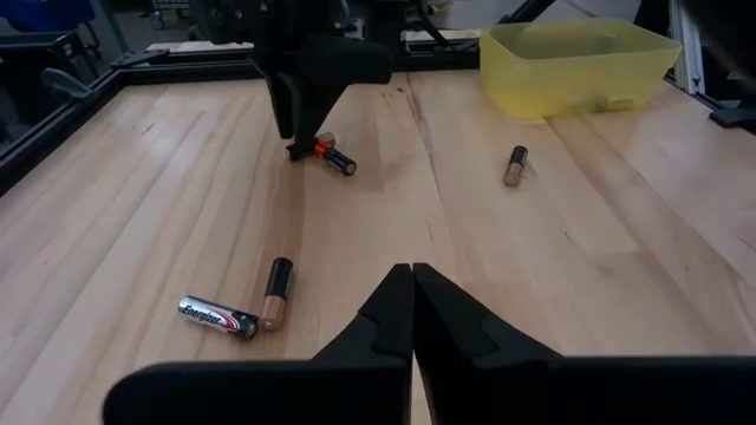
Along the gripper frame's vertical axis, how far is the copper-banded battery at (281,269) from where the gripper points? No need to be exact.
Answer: 66 mm down
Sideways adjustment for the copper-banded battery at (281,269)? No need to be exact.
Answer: 77 mm to the left
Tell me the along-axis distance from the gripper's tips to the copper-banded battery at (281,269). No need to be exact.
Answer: around 131 mm
